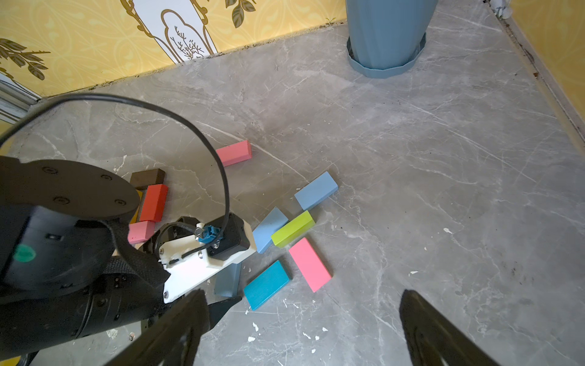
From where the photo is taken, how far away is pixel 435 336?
0.232 feet

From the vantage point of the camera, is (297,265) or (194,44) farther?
(194,44)

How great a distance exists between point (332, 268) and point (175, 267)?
0.609ft

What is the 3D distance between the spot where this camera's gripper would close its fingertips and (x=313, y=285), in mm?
180

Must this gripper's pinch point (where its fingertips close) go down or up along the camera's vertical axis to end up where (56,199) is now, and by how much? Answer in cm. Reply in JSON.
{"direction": "up", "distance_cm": 4.3}

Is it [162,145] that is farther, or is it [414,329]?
[162,145]

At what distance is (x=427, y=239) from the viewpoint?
0.883 feet

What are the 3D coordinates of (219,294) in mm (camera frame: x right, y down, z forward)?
(-106, 139, 277)

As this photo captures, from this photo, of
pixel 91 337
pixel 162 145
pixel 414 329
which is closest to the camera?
pixel 414 329

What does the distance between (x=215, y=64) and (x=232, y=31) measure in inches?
3.10

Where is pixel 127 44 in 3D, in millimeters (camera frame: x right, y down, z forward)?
(-407, -309, 489)

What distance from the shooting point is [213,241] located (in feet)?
0.606

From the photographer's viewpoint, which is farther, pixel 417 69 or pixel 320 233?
pixel 417 69

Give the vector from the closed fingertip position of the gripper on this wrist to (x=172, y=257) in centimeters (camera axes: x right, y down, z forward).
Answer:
(-11.2, 1.0, 8.7)

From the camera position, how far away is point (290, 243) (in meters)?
0.297

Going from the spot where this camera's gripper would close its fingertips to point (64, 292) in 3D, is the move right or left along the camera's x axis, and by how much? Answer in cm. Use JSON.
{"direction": "left", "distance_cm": 14.5}

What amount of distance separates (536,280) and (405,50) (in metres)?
0.330

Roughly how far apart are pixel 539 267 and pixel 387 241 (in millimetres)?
165

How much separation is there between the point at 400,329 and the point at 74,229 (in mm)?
306

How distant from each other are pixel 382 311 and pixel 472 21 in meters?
0.502

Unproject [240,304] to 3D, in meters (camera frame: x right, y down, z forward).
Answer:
(-0.080, 0.153, 0.281)

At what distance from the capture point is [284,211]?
31.8cm

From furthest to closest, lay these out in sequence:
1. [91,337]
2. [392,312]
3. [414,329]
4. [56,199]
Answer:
1. [91,337]
2. [392,312]
3. [56,199]
4. [414,329]

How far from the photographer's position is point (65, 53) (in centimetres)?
49.8

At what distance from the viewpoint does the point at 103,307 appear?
0.145 meters

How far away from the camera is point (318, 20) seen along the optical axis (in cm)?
46.4

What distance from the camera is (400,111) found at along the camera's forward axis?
0.344 metres
